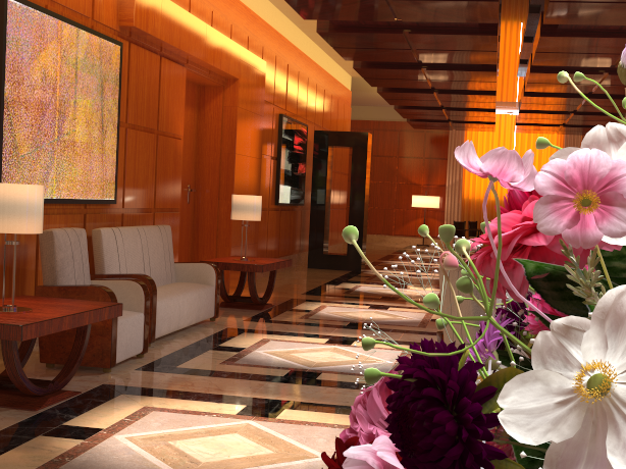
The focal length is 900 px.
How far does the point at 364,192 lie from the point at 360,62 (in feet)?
9.92

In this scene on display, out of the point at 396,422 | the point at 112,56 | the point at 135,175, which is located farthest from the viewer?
the point at 135,175

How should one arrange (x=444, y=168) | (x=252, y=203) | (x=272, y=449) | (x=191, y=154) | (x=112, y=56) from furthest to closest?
(x=444, y=168) → (x=191, y=154) → (x=252, y=203) → (x=112, y=56) → (x=272, y=449)

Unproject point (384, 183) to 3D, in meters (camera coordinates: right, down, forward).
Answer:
(2.21, -1.58, 27.70)

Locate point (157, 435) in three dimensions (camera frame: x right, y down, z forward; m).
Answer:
(-0.81, 1.05, 4.72)

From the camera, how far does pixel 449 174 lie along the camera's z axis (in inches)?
1069

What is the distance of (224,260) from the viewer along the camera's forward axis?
10.1m

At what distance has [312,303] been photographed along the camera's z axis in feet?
36.0

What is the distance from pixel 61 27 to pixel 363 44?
5.32 m

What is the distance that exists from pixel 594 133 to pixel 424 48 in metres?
11.4

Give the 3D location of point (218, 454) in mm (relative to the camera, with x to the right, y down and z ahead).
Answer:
(-461, 1077, 4434)

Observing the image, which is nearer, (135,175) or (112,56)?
(112,56)

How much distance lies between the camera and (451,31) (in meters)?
10.6

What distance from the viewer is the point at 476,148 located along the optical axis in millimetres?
26983

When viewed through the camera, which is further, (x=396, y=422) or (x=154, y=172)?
(x=154, y=172)

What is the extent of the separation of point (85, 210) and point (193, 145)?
3852mm

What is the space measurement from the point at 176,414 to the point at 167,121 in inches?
195

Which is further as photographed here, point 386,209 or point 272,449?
point 386,209

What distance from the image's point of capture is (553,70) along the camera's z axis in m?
13.2

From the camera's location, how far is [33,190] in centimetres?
516

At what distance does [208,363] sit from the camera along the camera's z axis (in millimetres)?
6782

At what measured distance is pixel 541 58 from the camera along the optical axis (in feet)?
39.2

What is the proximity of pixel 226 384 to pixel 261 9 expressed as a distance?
8261mm
